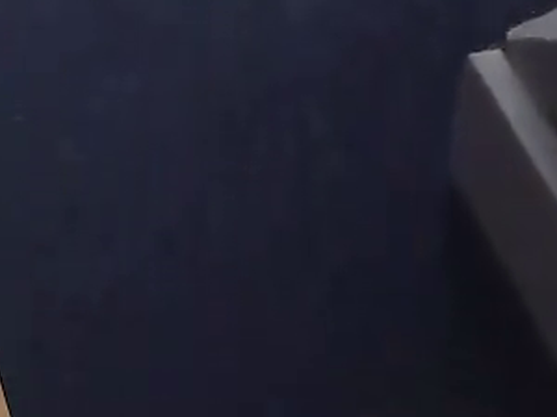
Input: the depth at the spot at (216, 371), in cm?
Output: It's about 25.4 centimeters away.
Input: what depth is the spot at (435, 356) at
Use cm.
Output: The depth is 24.8 centimeters.
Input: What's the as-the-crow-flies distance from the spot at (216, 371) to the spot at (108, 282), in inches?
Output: Roughly 1.4 inches in a straight line.
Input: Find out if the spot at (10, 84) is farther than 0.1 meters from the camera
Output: yes
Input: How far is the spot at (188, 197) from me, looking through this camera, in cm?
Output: Estimated at 26.5 centimeters.
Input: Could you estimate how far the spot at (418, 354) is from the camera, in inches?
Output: Estimated at 9.8 inches.
